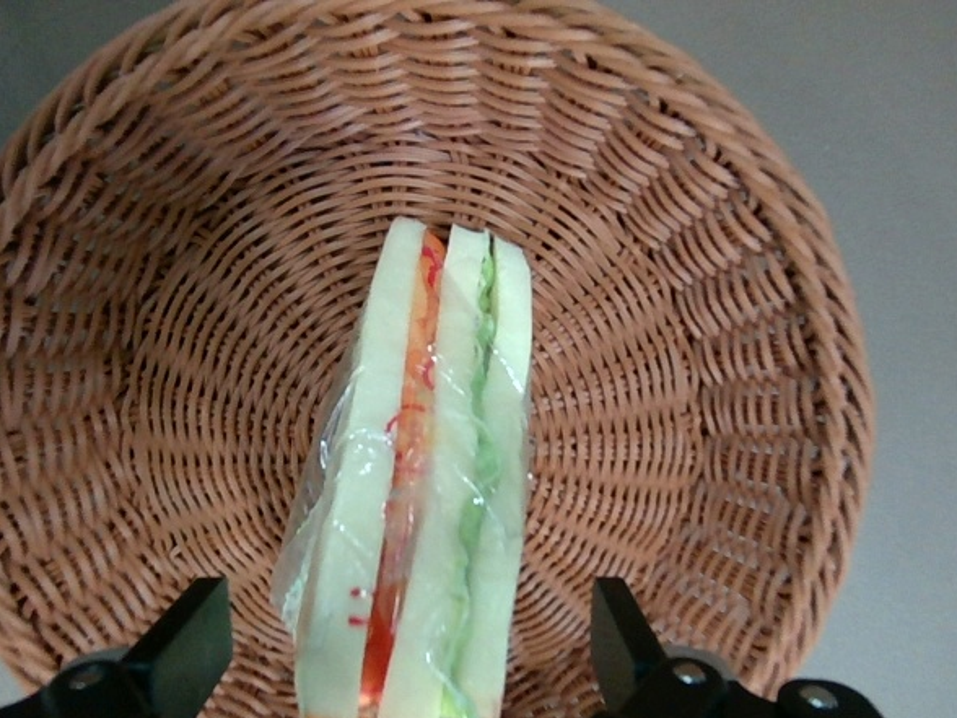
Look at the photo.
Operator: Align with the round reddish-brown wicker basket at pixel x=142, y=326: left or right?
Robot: left
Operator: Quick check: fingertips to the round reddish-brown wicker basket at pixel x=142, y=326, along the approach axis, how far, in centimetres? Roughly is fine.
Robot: 8 centimetres in the pointing direction.
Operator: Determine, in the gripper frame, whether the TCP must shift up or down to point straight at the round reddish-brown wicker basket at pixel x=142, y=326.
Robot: Go up.
